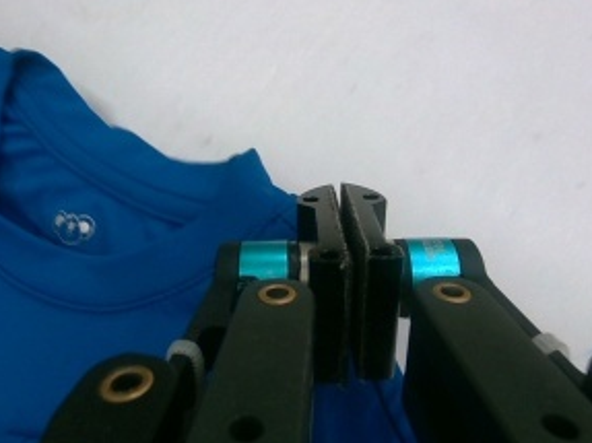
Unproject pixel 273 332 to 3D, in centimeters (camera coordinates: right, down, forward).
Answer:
(-0.3, 1.6, 6.3)

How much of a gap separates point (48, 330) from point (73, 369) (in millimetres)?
16

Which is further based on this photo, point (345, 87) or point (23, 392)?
point (345, 87)

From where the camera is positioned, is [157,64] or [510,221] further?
[157,64]

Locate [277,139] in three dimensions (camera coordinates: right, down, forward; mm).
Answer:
(-7, -31, 168)

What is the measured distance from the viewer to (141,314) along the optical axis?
123 millimetres

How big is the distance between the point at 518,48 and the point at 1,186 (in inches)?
8.07

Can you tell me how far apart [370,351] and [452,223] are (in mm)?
66

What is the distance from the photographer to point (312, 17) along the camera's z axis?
20.4 centimetres

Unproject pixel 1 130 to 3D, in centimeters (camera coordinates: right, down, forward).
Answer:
(-11.8, -3.6, 17.7)

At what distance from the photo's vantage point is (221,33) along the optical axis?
20.7 centimetres

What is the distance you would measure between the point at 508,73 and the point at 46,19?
22.6 cm

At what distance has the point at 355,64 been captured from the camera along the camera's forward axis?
184 mm

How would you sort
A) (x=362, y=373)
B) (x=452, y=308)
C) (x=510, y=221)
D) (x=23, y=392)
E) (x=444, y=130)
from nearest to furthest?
1. (x=452, y=308)
2. (x=362, y=373)
3. (x=23, y=392)
4. (x=510, y=221)
5. (x=444, y=130)

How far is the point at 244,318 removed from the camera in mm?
66

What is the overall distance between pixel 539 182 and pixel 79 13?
230 mm

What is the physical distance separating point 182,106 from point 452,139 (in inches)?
4.18

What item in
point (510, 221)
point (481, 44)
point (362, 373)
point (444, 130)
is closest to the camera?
point (362, 373)

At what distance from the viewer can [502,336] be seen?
0.062 meters

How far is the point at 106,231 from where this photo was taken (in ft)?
0.483

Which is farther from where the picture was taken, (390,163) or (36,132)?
(36,132)

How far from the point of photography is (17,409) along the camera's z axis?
110 mm

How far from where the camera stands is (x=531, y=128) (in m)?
0.155
